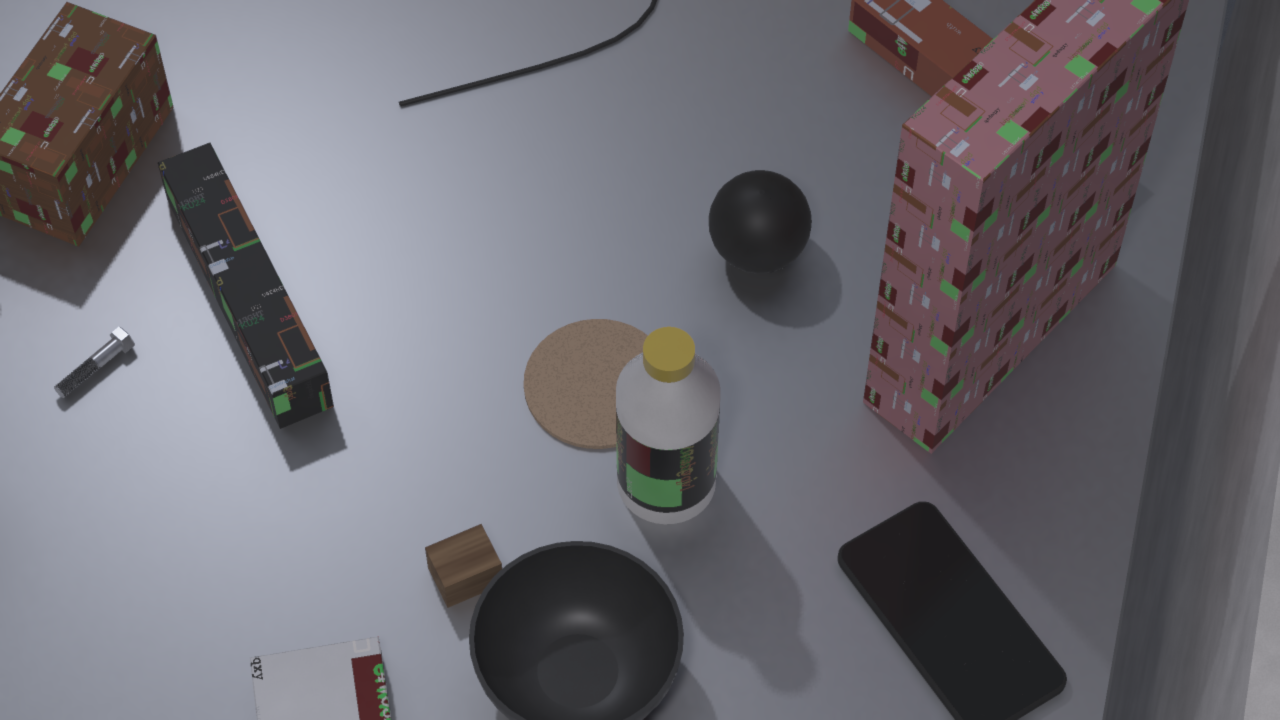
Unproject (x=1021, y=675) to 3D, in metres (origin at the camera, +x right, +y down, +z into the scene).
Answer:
(0.226, 0.187, 1.580)

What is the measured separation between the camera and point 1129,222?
5.777 feet

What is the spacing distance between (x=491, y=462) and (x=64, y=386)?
27.5 cm

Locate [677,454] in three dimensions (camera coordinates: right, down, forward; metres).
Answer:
(0.022, 0.056, 1.569)

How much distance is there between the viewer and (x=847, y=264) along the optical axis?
5.719 feet

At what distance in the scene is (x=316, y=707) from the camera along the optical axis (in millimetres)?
1549

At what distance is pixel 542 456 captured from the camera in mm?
1667

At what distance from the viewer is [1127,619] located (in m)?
2.223

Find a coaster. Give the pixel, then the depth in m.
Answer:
[580,380], 1.692 m

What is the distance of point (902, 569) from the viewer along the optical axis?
1617mm

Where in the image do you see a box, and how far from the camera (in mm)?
(78, 121), 1704 mm

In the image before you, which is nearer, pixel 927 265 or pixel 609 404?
pixel 927 265

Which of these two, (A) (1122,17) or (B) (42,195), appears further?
(B) (42,195)

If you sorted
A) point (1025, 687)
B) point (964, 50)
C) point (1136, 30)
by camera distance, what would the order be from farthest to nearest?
point (964, 50) > point (1025, 687) > point (1136, 30)

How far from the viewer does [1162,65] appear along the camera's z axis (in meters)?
1.548

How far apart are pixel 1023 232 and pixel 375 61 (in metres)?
0.518

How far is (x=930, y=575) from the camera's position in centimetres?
161.5

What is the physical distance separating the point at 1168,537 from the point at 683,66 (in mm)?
519

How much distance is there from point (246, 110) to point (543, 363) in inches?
11.40
